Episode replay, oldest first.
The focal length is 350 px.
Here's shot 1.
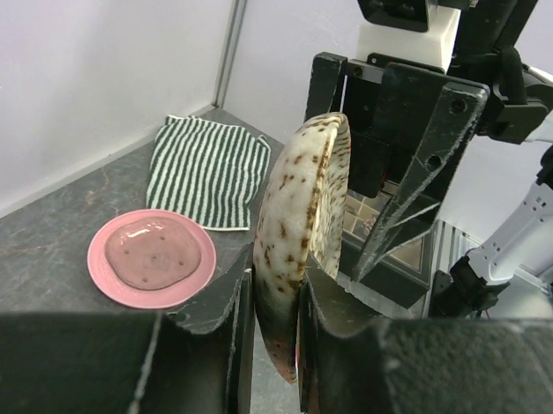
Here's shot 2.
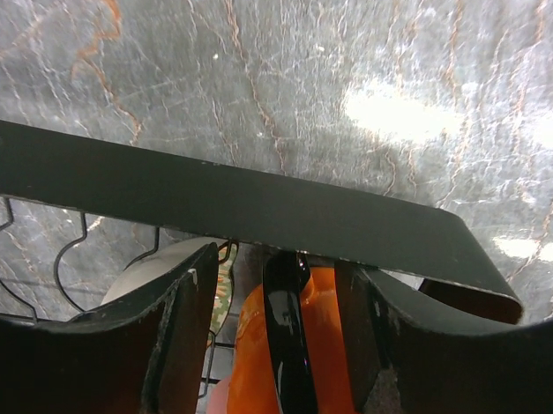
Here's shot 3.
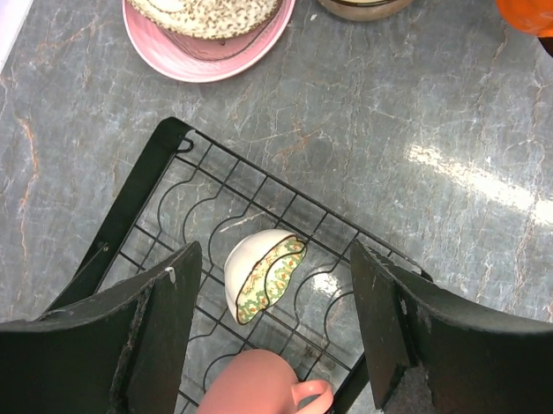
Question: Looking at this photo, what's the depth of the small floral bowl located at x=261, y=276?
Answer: 0.366 m

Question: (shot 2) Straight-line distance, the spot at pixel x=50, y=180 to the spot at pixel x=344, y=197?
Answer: 0.107 m

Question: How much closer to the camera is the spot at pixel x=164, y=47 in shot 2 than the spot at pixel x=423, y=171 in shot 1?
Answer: 0.049 m

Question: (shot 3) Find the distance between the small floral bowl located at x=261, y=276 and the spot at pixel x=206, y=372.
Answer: 0.128 m

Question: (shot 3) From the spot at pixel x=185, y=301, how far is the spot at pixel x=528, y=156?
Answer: 0.350 m

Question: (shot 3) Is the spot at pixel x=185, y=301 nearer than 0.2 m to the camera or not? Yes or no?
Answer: yes

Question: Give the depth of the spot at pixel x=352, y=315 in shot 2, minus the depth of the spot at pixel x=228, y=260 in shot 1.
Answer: -0.527 m

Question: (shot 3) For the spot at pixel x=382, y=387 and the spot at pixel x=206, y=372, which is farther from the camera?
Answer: the spot at pixel x=206, y=372

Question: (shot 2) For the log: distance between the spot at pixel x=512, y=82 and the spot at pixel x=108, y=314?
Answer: 0.178 m

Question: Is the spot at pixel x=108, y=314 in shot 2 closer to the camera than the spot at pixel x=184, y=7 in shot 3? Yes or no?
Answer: yes

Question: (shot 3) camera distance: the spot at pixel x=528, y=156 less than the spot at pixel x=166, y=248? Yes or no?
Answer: yes

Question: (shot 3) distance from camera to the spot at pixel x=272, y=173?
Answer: 0.377 m

